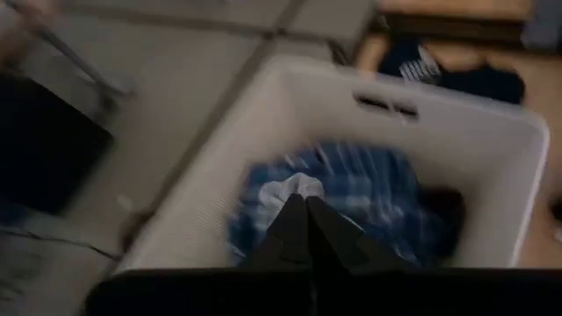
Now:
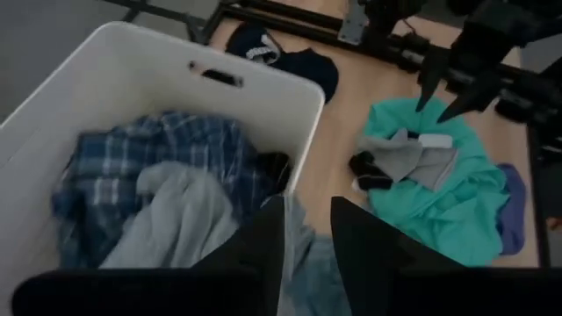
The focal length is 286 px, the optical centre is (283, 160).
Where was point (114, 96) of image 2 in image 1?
[278, 128]
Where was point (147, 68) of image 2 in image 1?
[309, 101]
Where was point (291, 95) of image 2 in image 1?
[486, 127]
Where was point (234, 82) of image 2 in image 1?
[405, 114]
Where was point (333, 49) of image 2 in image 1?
[513, 55]
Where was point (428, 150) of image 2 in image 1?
out of view
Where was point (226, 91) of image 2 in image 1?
[394, 122]
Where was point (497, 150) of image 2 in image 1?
out of view
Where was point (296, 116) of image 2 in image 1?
[486, 151]
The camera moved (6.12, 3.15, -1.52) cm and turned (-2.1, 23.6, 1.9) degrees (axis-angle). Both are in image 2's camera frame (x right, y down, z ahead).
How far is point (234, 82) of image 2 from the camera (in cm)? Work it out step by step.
Same point in image 1: (405, 114)
Lens distortion: small
Corrected for the turn = (405, 114) rotated by (2.1, -23.6, -1.9) degrees = (279, 105)
Parallax in x = 279 - 234 = 45 px
Pixels from centre = 279 - 283 = -4 px
Depth = (focal length * move right - pixels from centre * move ahead) / parallax = (286 * 6.12 - (-4) * (-1.52)) / 45 = (1750.32 - 6.08) / 45 = 1744.24 / 45 = 38.8 cm
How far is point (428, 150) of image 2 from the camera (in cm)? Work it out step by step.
Same point in image 1: out of view, so can't triangulate
Depth: about 47.2 cm
